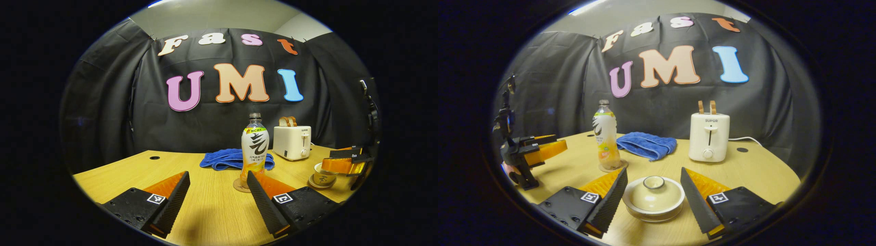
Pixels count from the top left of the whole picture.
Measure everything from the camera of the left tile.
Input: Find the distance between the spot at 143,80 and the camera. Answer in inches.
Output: approximately 31.0 inches
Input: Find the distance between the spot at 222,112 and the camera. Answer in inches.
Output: approximately 30.0 inches
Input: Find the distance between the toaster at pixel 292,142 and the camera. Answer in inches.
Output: approximately 16.6 inches
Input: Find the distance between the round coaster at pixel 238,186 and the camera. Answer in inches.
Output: approximately 9.9 inches
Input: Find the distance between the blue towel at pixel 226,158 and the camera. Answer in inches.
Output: approximately 16.6 inches
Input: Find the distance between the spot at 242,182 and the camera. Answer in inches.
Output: approximately 9.7 inches
